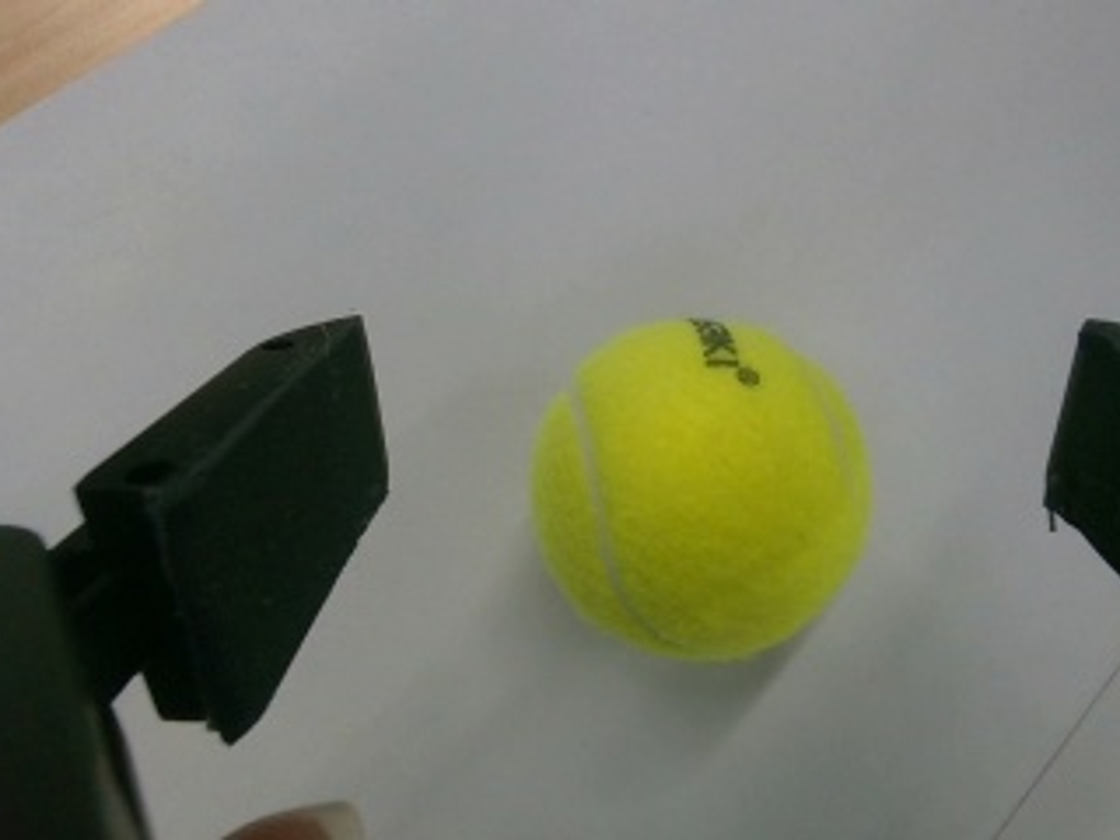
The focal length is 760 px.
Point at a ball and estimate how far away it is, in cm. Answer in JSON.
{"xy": [705, 484], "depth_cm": 12.0}
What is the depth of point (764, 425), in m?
0.124
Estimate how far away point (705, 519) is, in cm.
12.0
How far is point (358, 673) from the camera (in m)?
0.165
